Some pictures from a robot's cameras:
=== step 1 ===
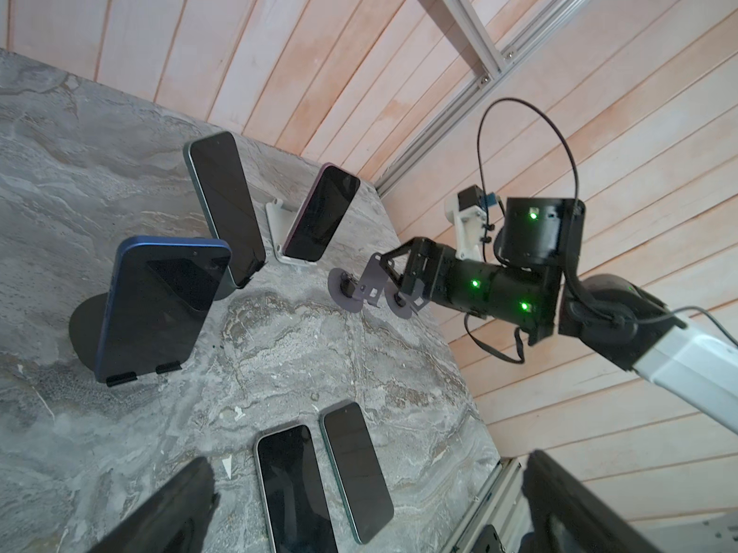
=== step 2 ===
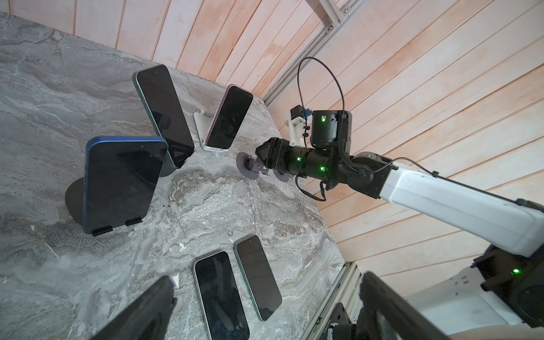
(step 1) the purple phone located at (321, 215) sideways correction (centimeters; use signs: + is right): -6.4
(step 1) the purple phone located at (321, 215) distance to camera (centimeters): 47.1
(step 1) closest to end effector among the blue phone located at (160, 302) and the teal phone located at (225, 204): blue phone
